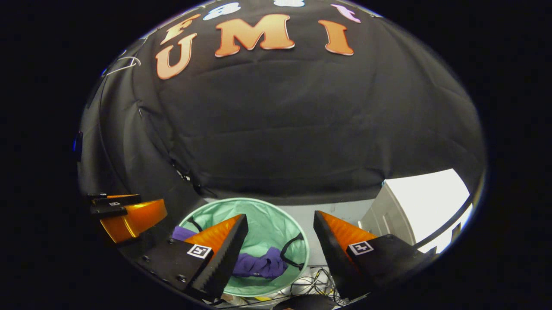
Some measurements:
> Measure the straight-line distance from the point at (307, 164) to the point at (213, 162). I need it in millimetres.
599 millimetres
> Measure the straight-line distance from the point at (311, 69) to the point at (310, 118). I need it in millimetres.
288 millimetres
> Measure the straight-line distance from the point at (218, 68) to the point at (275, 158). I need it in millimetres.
644 millimetres
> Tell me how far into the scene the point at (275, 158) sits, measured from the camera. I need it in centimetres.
80.3 centimetres
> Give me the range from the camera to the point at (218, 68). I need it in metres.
0.474 metres
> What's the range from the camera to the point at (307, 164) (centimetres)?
83.8 centimetres
